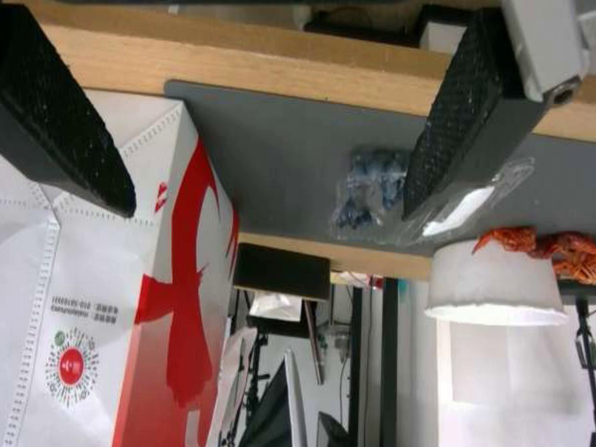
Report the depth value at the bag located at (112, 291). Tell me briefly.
About 25.0 centimeters from the camera.

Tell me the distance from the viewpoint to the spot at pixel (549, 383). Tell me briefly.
84.3 centimeters, roughly.

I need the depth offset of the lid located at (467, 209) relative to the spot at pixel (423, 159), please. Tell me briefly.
The lid located at (467, 209) sits 27.3 centimeters further back.

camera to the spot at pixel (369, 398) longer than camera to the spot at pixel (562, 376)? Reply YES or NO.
YES

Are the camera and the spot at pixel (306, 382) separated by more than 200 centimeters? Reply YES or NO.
YES

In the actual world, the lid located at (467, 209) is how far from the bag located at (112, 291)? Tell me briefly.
Approximately 37.3 centimeters.

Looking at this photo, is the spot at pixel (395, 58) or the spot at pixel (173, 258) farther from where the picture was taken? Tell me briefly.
the spot at pixel (173, 258)

